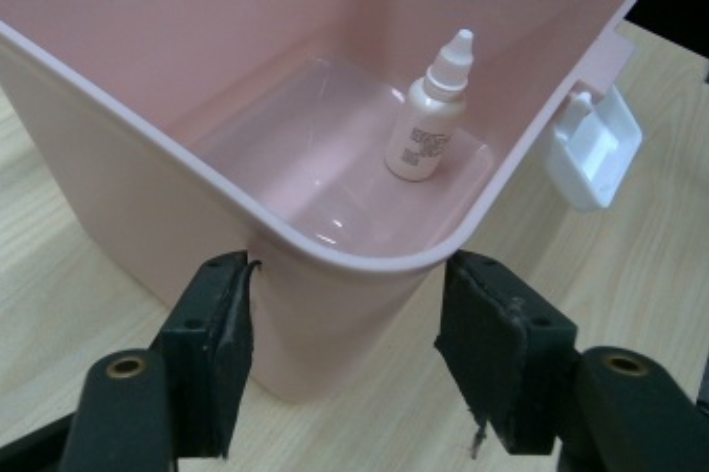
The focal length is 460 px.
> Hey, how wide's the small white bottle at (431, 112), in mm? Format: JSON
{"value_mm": 28}
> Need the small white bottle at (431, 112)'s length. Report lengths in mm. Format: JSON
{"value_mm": 82}
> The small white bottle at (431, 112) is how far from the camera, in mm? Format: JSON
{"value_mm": 224}
